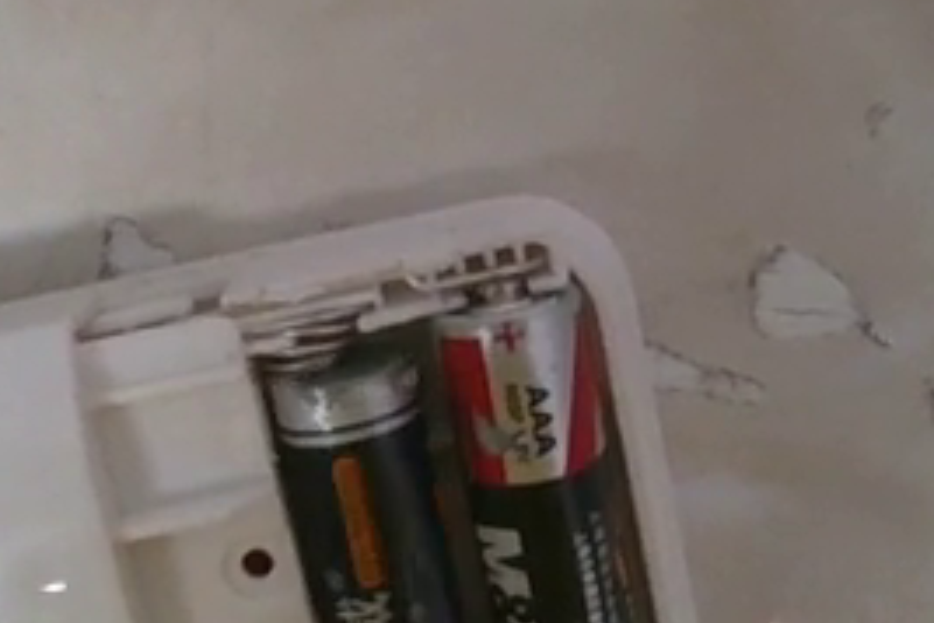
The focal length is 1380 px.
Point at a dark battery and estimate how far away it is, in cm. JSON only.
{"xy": [522, 369], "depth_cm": 9.1}
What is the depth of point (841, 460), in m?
0.103
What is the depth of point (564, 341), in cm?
9.2
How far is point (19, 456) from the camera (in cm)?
8.5
